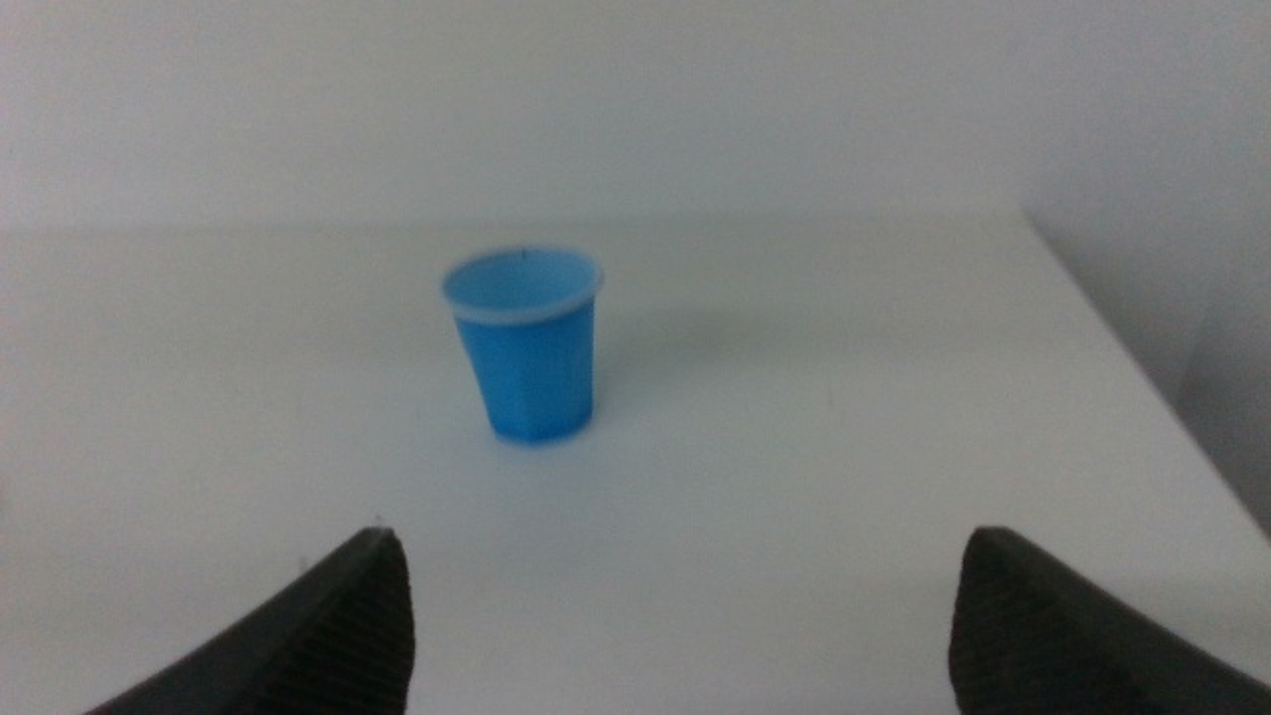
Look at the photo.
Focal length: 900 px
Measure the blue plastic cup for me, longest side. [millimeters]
90 mm.
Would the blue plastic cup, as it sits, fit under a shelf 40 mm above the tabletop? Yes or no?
No.
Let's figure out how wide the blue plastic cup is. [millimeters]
56 mm.
